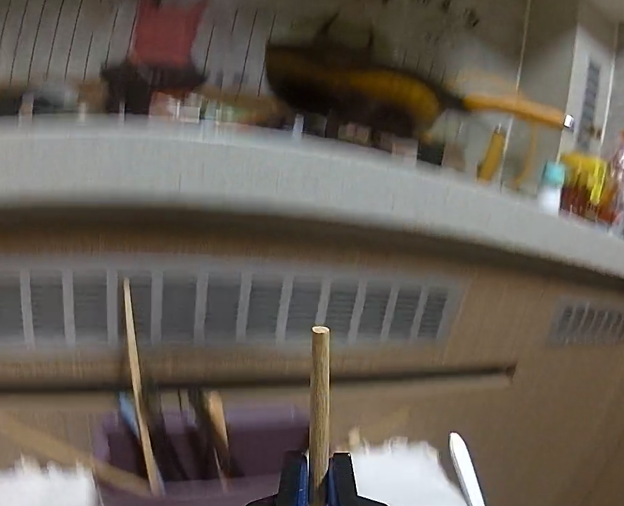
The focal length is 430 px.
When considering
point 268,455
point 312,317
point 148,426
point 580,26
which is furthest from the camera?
point 580,26

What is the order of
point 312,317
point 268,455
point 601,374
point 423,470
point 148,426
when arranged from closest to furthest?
point 148,426
point 268,455
point 312,317
point 423,470
point 601,374

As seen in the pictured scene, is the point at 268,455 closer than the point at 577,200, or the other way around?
the point at 268,455

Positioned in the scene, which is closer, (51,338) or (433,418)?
(51,338)

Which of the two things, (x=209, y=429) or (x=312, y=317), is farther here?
(x=312, y=317)

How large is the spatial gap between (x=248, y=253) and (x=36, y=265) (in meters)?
0.178

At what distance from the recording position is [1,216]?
0.274m

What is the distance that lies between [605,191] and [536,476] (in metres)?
0.686

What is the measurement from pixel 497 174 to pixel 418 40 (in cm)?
38.9

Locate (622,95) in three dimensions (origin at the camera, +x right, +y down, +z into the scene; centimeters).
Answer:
(86.1, -50.8, 94.4)

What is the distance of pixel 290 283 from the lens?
383 millimetres

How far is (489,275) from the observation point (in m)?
0.472

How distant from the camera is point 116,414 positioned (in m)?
0.352

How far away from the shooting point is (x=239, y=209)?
32.6 cm

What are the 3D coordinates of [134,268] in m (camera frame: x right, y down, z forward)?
(-0.141, 0.008, 0.328)

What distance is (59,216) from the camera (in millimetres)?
294

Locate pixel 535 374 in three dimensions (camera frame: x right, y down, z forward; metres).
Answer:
(0.336, 0.167, 0.566)

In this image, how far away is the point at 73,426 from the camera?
338mm

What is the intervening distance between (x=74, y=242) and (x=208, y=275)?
0.379ft

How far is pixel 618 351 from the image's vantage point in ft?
2.169

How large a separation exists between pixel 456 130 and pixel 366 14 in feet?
1.237

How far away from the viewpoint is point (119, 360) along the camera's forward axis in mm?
339

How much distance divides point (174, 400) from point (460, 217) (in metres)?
0.324
